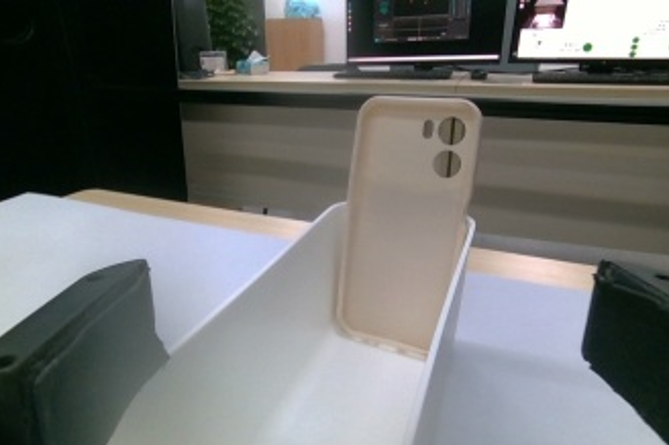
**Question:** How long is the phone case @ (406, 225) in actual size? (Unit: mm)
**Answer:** about 167 millimetres

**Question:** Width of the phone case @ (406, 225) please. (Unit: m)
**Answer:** about 0.079 metres

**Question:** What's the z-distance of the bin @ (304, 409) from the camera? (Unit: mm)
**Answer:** about 266 millimetres

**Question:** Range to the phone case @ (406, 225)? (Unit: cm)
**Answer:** about 30.3 centimetres

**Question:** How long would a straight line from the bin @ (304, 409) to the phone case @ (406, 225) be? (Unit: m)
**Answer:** about 0.136 metres

